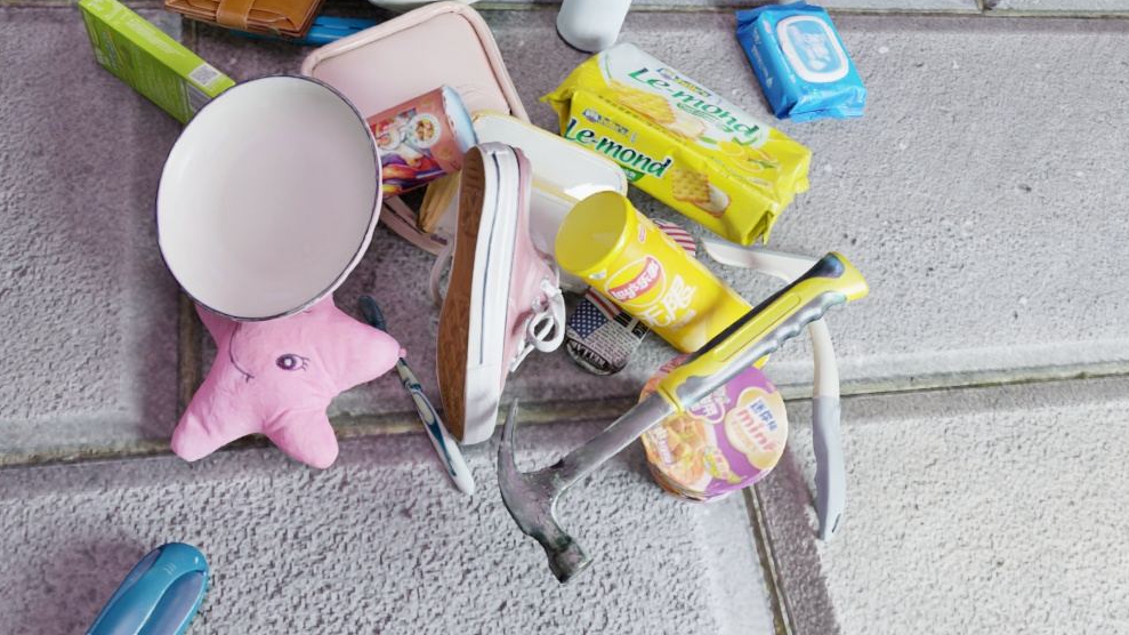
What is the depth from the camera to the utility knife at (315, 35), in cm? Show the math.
Opposite edges: (231, 32), (376, 22)
True size across the view ≈ 14.0 cm
Size in the image = √((376 − 231)² + (32 − 22)²) = 145 px
Focal length ≈ 1050 px
Depth = focal length × true size ÷ size in the image = 1050 × 14.0 ÷ 145 = 101.4 cm
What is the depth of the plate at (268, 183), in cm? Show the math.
Opposite edges: (268, 76), (268, 320)
True size across the view ≈ 18.6 cm
Size in the image = 320 − 76 = 244 px
Depth = focal length × true size ÷ size in the image = 1050 × 18.6 ÷ 244 = 80.0 cm
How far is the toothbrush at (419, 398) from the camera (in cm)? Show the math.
Opposite edges: (364, 295), (471, 494)
True size across the view ≈ 18.3 cm
Size in the image = √((471 − 364)² + (494 − 295)²) = 226 px
Depth = focal length × true size ÷ size in the image = 1050 × 18.3 ÷ 226 = 85.0 cm
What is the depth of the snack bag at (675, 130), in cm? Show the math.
Opposite edges: (568, 75), (789, 204)
True size across the view ≈ 23.7 cm
Size in the image = √((789 − 568)² + (204 − 75)²) = 256 px
Depth = focal length × true size ÷ size in the image = 1050 × 23.7 ÷ 256 = 97.2 cm
